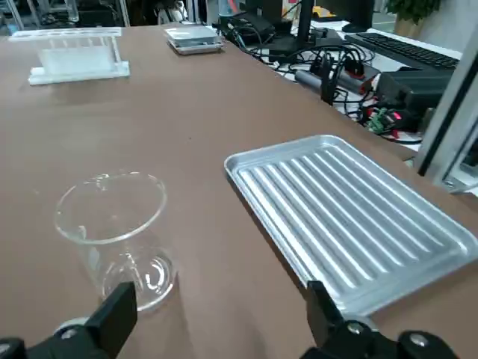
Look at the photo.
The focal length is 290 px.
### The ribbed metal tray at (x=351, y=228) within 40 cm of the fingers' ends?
yes

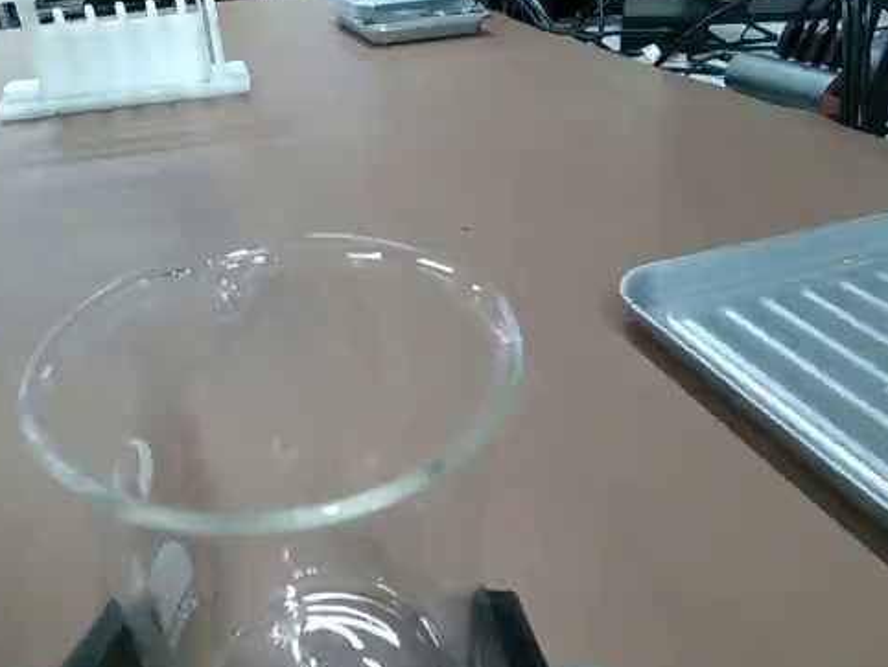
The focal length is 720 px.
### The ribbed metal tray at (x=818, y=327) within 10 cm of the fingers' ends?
no

